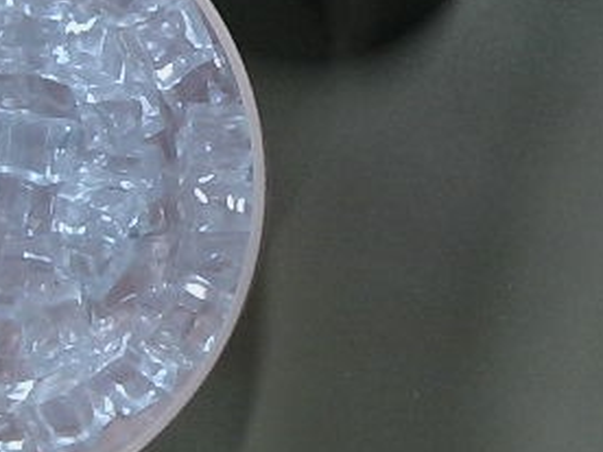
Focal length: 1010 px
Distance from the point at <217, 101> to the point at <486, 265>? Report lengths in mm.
My estimate is 123 mm.
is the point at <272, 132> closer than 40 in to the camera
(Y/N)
Y.
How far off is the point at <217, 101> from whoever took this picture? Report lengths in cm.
Its depth is about 32.8 cm.
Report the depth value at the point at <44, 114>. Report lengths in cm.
Approximately 35.7 cm.
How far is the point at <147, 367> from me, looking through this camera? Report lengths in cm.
It's roughly 33.9 cm from the lens.
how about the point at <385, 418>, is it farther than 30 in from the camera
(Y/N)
N.
